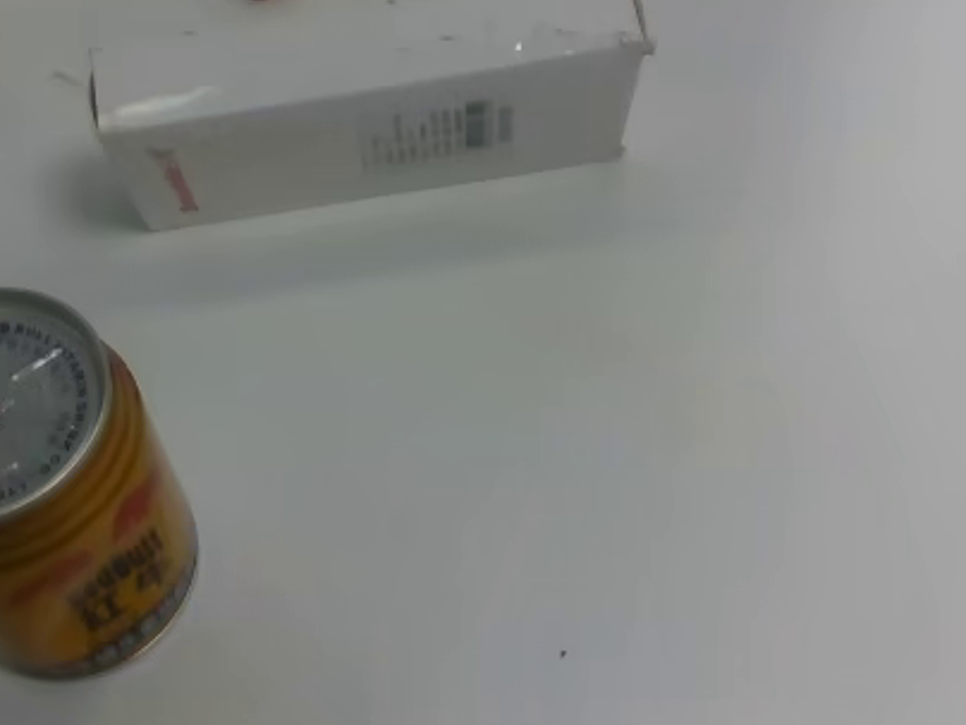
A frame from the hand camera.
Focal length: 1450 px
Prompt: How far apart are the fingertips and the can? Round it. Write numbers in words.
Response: twenty-one centimetres

